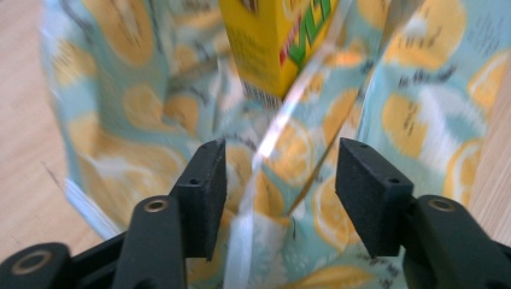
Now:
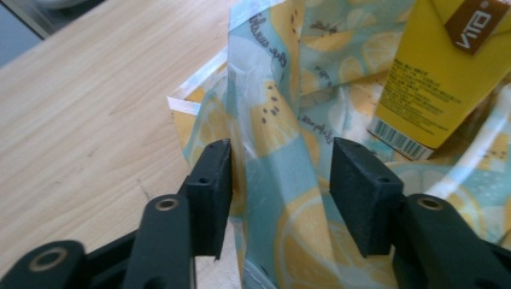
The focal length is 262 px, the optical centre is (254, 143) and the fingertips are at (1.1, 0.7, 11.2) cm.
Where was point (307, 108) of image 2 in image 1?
[194, 80]
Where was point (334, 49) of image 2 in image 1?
[209, 26]
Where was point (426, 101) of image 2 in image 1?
[255, 57]
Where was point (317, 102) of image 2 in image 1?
[203, 75]
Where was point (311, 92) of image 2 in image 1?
[193, 65]
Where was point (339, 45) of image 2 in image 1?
[212, 21]
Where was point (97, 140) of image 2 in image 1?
[2, 132]
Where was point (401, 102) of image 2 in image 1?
[245, 61]
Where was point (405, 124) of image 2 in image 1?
[256, 80]
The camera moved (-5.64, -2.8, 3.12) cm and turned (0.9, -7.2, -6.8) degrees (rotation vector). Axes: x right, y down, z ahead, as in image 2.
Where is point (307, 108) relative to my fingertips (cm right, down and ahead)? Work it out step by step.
Same point in image 1: (194, 80)
Lens distortion: small
With the camera's turn undone = (194, 80) rotated by (-0.9, 7.2, 6.8) degrees = (235, 81)
Disparity in x = 235 - 307 = -72 px
Pixels from centre = 235 - 254 = -19 px
Depth = (focal length * move right - pixels from centre * move ahead) / disparity = (262 * (-5.64) - (-19) * 3.12) / (-72) = (-1477.68 - (-59.28)) / (-72) = -1418.4 / (-72) = 19.7 cm
Right of the camera = (x - centre x) * depth / focal length = (307 - 254) * 19.7 / 262 = 4.0 cm
Down from the camera = (y - centre y) * depth / focal length = (108 - 143) * 19.7 / 262 = -2.6 cm
Offset = (right, down, depth) - fingertips = (4.0, -2.6, 19.7) - (1.1, 0.7, 11.2) = (2.9, -3.3, 8.5) cm
Would the fingertips close on that exact spot? no
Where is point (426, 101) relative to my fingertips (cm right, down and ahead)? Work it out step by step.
Same point in image 1: (255, 57)
Lens distortion: small
With the camera's turn undone = (255, 57) rotated by (-0.9, 7.2, 6.8) degrees = (298, 63)
Disparity in x = 298 - 426 = -128 px
Pixels from centre = 298 - 254 = 44 px
Depth = (focal length * move right - pixels from centre * move ahead) / disparity = (262 * (-5.64) - 44 * 3.12) / (-128) = (-1477.68 - 137.28) / (-128) = -1614.96 / (-128) = 12.6 cm
Right of the camera = (x - centre x) * depth / focal length = (426 - 254) * 12.6 / 262 = 8.3 cm
Down from the camera = (y - centre y) * depth / focal length = (101 - 143) * 12.6 / 262 = -2.0 cm
Offset = (right, down, depth) - fingertips = (8.3, -2.0, 12.6) - (1.1, 0.7, 11.2) = (7.2, -2.7, 1.4) cm
Would the fingertips close on that exact spot? no
